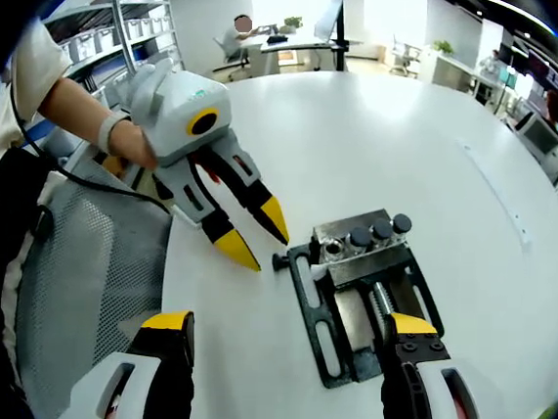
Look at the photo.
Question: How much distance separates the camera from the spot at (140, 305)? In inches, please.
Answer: 7.8 in.

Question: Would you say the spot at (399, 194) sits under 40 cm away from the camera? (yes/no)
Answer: Yes.

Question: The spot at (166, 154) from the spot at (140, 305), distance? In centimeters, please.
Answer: 19.5 cm.

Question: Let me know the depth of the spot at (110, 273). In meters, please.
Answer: 0.183 m.

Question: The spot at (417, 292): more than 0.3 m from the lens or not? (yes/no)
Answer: No.

